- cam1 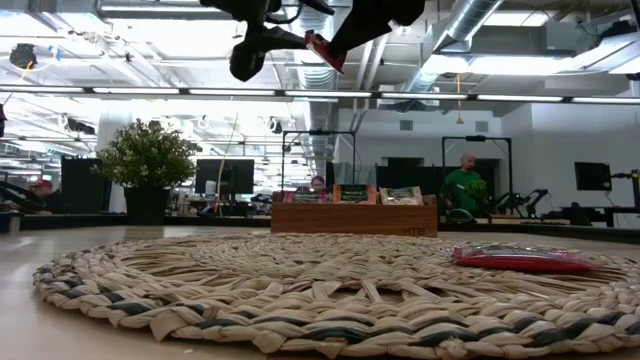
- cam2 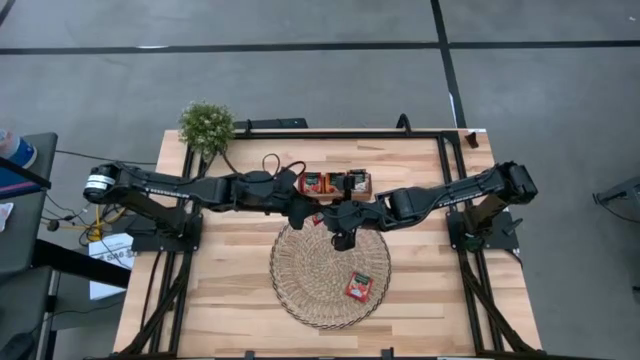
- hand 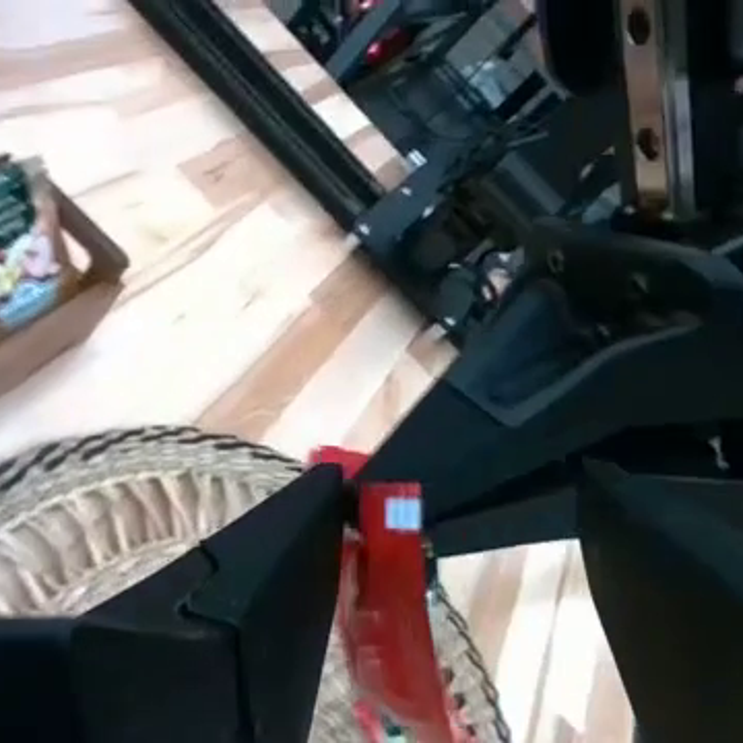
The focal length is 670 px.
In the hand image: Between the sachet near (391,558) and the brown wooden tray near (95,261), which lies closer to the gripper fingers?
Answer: The sachet
